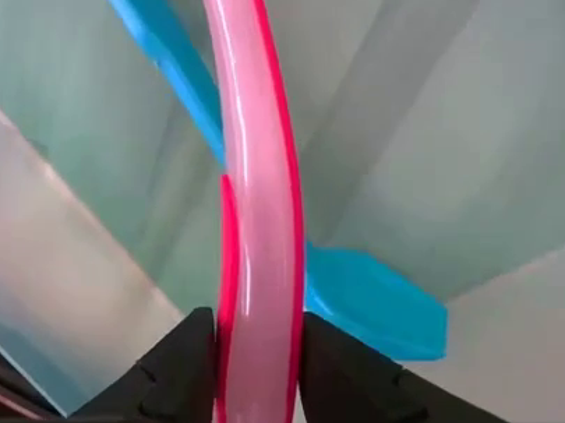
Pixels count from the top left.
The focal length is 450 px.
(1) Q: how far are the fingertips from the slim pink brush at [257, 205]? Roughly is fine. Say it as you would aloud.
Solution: three centimetres
